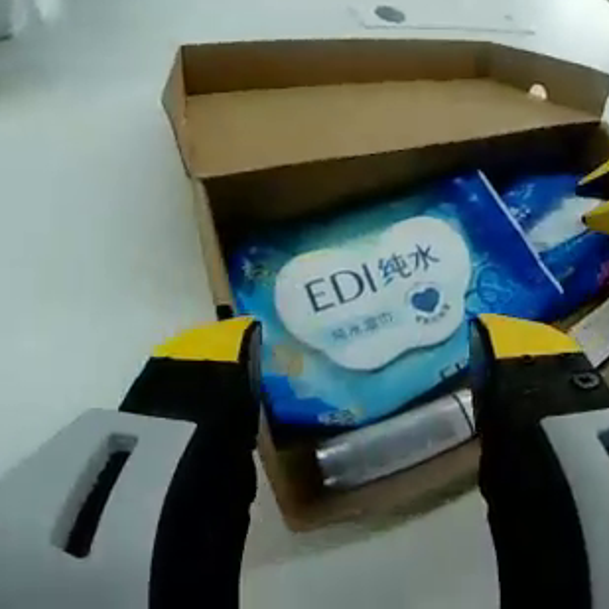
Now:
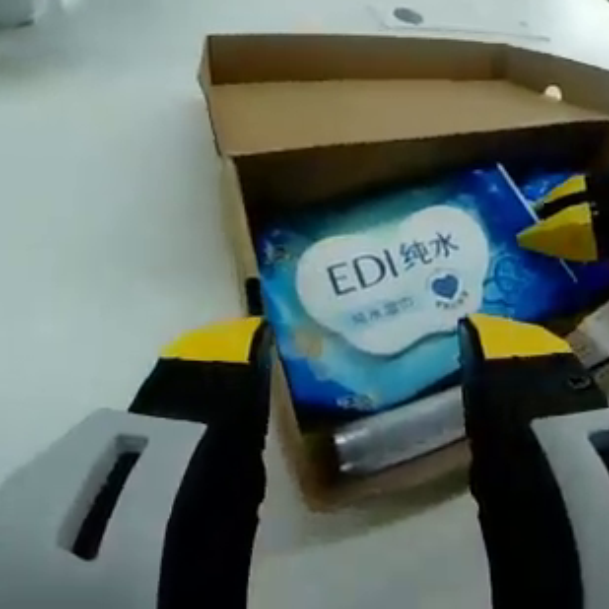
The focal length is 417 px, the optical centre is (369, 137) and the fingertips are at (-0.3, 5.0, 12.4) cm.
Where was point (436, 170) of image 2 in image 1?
[415, 180]
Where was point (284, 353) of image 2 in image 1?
[264, 371]
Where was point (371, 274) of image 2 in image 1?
[349, 290]
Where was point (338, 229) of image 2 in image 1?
[316, 244]
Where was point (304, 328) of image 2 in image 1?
[284, 344]
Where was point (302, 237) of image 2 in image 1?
[280, 252]
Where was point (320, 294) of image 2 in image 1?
[299, 311]
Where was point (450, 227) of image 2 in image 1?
[430, 239]
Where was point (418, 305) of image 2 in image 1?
[397, 320]
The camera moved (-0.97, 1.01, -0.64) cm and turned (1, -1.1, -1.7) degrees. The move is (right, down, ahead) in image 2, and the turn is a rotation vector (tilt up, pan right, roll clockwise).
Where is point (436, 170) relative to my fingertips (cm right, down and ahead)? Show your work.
Match in image 1: (415, 180)
Lens distortion: small
Without the rotation = (415, 180) rotated by (-1, 1.1, 1.7) degrees = (422, 189)
Parallax in y = 189 - 170 = 19 px
Pixels from centre = 189 - 137 = 52 px
Depth = (focal length * move down - pixels from centre * move ahead) / parallax = (417 * 1.01 - 52 * (-0.64)) / 19 = (421.17 - (-33.28)) / 19 = 454.45 / 19 = 23.9 cm
Right of the camera = (x - centre x) * depth / focal length = (436 - 369) * 23.9 / 417 = 3.8 cm
Down from the camera = (y - centre y) * depth / focal length = (170 - 137) * 23.9 / 417 = 1.9 cm
Offset = (right, down, depth) - fingertips = (3.8, 1.9, 23.9) - (-0.3, 5.0, 12.4) = (4.1, -3.1, 11.5) cm
Between the fingers? no
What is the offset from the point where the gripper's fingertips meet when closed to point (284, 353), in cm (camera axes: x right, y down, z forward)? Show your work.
Match in image 1: (264, 371)
Lens distortion: too large to triangulate
Depth by eye ~ 17.4 cm
Right of the camera ~ -4.0 cm
Down from the camera ~ 10.1 cm
Offset = (right, down, depth) - fingertips = (-4.0, 10.1, 17.4) - (-0.3, 5.0, 12.4) = (-3.7, 5.1, 5.0) cm
Between the fingers? no
